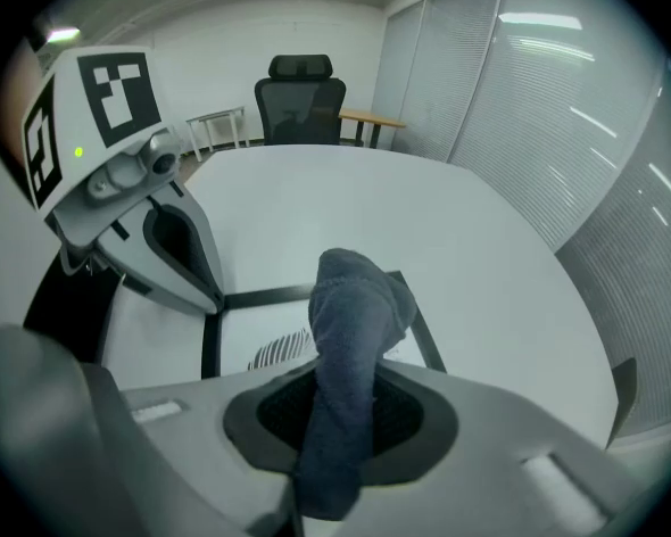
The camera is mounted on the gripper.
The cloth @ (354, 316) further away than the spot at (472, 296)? no
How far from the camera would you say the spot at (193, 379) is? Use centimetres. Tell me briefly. Around 10.7 cm.
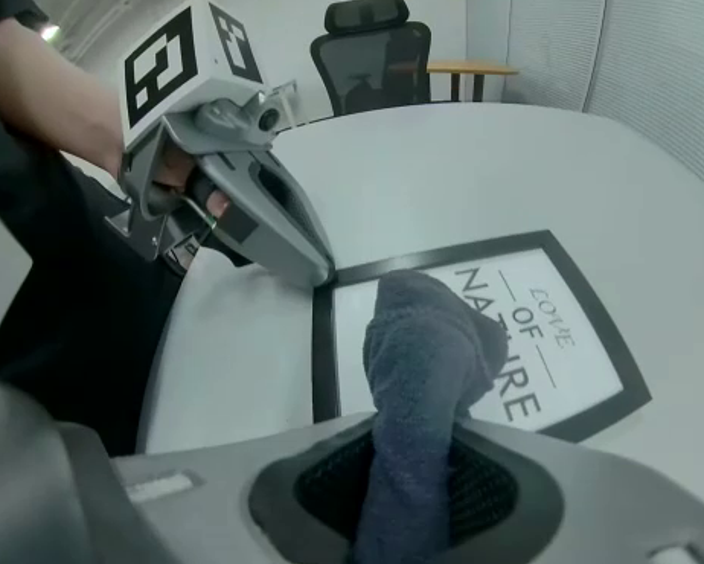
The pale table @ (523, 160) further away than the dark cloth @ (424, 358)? yes
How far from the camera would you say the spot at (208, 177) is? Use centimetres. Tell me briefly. Around 12.1 cm.
